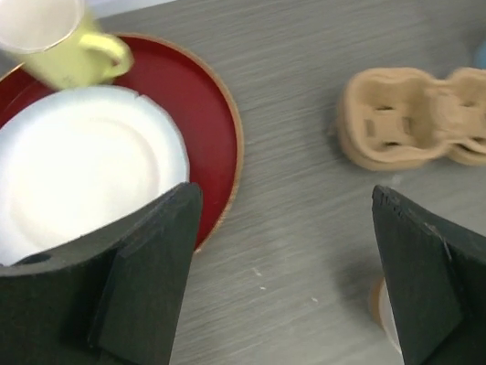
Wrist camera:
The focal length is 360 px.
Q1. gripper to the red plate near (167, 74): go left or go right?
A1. left

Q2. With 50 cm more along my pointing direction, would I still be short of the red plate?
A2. No.

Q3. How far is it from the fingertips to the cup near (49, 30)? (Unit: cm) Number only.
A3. 31.3

